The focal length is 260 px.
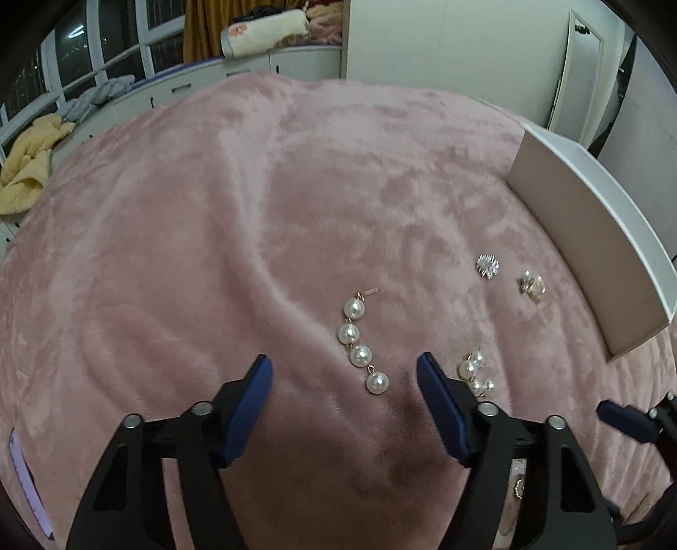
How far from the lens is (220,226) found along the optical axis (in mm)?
162

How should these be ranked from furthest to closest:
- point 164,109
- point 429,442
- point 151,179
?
point 164,109
point 151,179
point 429,442

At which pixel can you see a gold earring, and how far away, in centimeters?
[531, 287], 19.1 centimeters

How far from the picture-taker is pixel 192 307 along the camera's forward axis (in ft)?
0.44

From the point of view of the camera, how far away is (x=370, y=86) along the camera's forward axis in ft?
1.53

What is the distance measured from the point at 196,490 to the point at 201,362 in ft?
0.31

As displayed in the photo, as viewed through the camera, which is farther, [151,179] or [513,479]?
[151,179]

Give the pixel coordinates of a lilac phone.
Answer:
(26, 478)

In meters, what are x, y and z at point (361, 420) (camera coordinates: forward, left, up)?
(0.123, -0.010, -0.067)

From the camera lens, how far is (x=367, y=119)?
311 millimetres

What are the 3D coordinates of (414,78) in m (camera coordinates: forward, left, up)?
(0.825, -0.323, 0.941)

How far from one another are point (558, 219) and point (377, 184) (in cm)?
22.8

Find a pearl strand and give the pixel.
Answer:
(360,356)

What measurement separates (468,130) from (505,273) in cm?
32.1

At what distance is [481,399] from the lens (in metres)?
0.14

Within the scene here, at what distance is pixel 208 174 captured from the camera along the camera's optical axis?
180mm

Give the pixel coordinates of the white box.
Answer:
(593, 237)

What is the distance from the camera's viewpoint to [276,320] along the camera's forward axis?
0.14 m

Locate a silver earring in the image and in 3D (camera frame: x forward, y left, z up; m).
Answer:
(488, 265), at (0.196, -0.125, 0.022)

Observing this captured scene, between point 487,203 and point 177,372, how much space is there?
314 mm

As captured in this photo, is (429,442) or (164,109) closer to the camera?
(429,442)

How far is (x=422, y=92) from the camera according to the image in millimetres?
479
